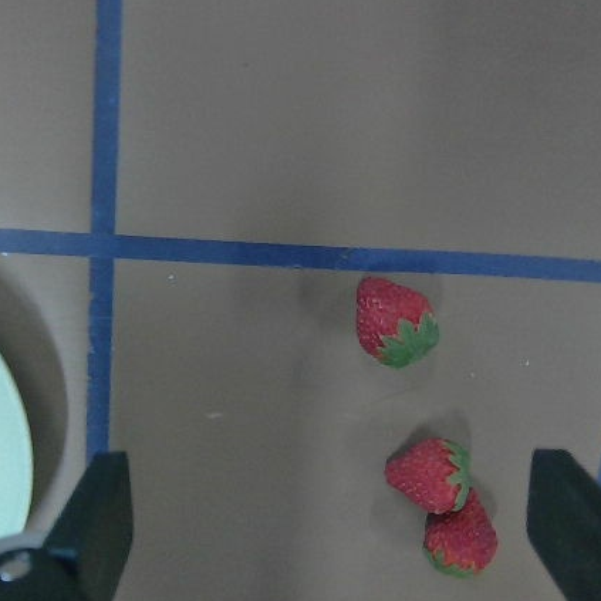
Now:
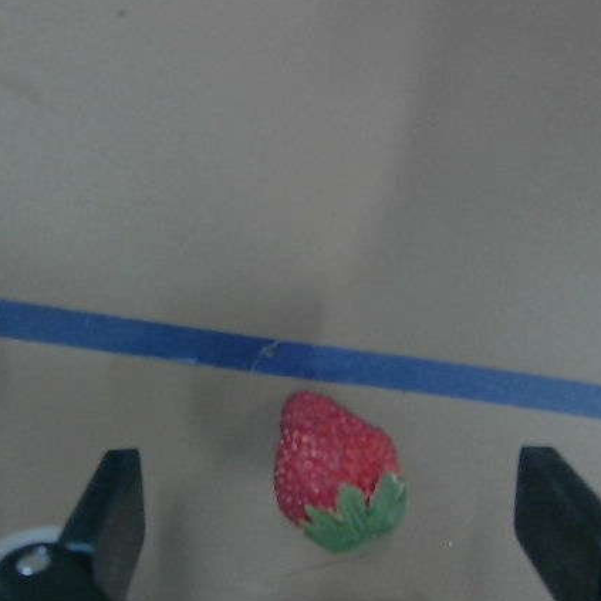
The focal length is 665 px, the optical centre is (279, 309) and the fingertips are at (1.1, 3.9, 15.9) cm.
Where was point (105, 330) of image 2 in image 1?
[246, 252]
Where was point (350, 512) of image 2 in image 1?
[406, 336]
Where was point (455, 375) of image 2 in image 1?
[462, 259]
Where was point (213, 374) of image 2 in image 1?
[312, 273]
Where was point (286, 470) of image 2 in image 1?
[364, 320]
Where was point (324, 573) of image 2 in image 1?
[393, 400]
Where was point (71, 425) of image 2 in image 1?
[229, 314]
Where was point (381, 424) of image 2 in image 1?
[418, 294]
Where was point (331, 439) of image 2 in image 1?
[390, 298]
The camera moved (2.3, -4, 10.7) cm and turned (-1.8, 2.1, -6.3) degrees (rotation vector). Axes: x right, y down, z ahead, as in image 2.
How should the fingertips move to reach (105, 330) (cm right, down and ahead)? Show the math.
In image 1: (246, 252)
Lens distortion: small
Without the rotation = (246, 252) rotated by (1.8, -2.1, 6.3) degrees = (229, 226)
Parallax in x = 229 - 105 = 124 px
Pixels from centre = 229 - 279 = -50 px
Depth = (focal length · move right - pixels from centre · move ahead) / parallax = (665 · 2.3 - (-50) · 10.7) / 124 = (1529.5 - (-535)) / 124 = 2064.5 / 124 = 16.6 cm
Right of the camera = (x - centre x) · depth / focal length = (105 - 279) · 16.6 / 665 = -4.3 cm
Down from the camera = (y - centre y) · depth / focal length = (330 - 309) · 16.6 / 665 = 0.5 cm
Offset = (right, down, depth) - fingertips = (-4.3, 0.5, 16.6) - (1.1, 3.9, 15.9) = (-5.4, -3.4, 0.7) cm
Would closing now pinch that exact spot? no
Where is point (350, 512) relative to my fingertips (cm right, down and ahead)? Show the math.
In image 1: (406, 336)
Lens distortion: small
Without the rotation = (406, 336) rotated by (1.8, -2.1, 6.3) degrees = (378, 327)
Parallax in y = 327 - 512 = -185 px
Pixels from centre = 327 - 309 = 18 px
Depth = (focal length · move down - pixels from centre · move ahead) / parallax = (665 · (-4) - 18 · 10.7) / (-185) = (-2660 - 192.6) / (-185) = -2852.6 / (-185) = 15.4 cm
Right of the camera = (x - centre x) · depth / focal length = (350 - 279) · 15.4 / 665 = 1.6 cm
Down from the camera = (y - centre y) · depth / focal length = (512 - 309) · 15.4 / 665 = 4.7 cm
Offset = (right, down, depth) - fingertips = (1.6, 4.7, 15.4) - (1.1, 3.9, 15.9) = (0.5, 0.8, -0.5) cm
Would closing now pinch that exact spot? yes
